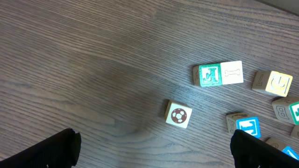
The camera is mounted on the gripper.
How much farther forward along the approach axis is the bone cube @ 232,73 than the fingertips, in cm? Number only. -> 12.4
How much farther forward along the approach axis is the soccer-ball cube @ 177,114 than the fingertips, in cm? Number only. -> 10.0
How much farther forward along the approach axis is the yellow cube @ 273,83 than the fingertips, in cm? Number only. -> 11.7
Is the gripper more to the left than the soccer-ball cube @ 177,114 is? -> yes
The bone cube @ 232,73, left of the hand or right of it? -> right
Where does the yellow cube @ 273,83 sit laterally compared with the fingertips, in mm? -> right by 172
